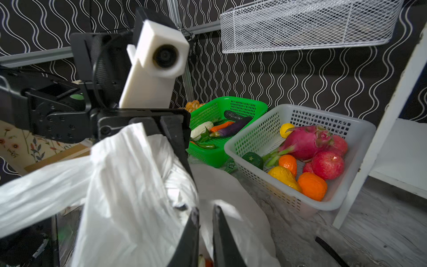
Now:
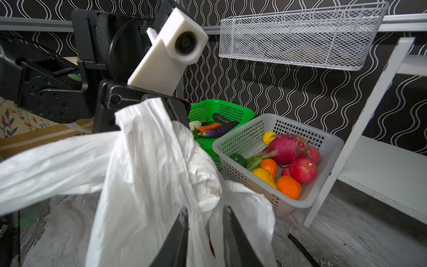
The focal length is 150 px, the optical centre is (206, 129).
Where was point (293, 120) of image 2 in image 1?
[311, 109]
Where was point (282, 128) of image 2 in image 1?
[300, 118]
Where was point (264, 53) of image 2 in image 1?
[270, 41]
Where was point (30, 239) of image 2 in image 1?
[67, 251]
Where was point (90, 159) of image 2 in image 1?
moved
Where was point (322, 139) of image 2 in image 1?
[348, 125]
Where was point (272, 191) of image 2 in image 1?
[292, 192]
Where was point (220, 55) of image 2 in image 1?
[224, 51]
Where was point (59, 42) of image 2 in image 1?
[72, 66]
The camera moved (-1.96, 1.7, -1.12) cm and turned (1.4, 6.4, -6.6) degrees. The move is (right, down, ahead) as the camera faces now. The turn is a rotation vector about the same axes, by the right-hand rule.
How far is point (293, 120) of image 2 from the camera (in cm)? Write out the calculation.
Same point in image 1: (311, 109)
Lens distortion: small
With the camera's turn undone = (311, 109) rotated by (-1.4, -6.4, 6.6) degrees = (289, 124)
Shift in x = 289 - 293 = -4 px, too small to triangulate
Estimated depth ≈ 55.9 cm
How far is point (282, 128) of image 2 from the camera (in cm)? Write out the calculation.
Same point in image 1: (300, 118)
Lens distortion: small
With the camera's turn undone = (300, 118) rotated by (-1.4, -6.4, 6.6) degrees = (278, 132)
Shift in x = 278 - 282 = -4 px, too small to triangulate
Estimated depth ≈ 58.6 cm
